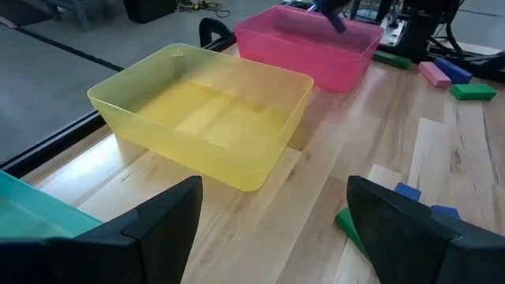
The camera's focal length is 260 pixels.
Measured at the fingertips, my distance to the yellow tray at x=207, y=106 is 32.9 cm.
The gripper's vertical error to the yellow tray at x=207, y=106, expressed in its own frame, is 2.8 cm down.
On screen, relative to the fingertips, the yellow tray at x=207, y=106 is higher.
